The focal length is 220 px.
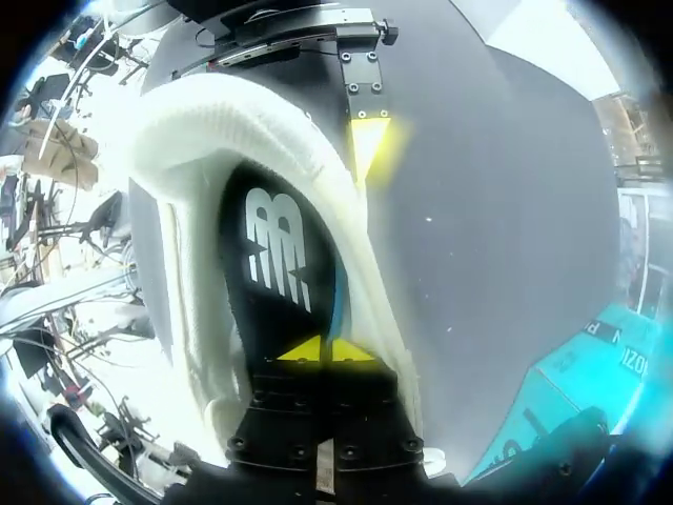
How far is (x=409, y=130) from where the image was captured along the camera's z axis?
0.127 m

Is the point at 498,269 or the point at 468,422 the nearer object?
the point at 498,269

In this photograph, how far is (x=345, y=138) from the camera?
0.131 m

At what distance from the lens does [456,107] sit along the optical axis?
12.0 centimetres

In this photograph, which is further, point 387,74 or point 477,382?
point 477,382

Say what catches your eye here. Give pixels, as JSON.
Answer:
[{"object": "insole", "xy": [276, 253]}]

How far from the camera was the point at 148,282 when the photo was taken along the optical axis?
0.161 meters

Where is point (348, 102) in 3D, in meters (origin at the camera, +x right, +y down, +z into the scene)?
(0.009, -0.075, 0.091)

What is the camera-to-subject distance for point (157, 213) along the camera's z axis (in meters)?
0.150

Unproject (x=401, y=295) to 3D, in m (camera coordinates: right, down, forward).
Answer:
(0.049, 0.027, 0.145)

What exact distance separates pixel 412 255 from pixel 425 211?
0.098 ft

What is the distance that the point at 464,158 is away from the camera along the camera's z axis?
0.415ft

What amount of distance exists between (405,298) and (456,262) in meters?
0.045

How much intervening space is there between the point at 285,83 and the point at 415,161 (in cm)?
11.1

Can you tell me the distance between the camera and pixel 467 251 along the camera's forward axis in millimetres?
137

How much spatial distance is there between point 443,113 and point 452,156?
0.035 meters

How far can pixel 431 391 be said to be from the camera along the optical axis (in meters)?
0.156

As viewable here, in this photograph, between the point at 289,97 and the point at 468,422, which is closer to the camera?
the point at 289,97
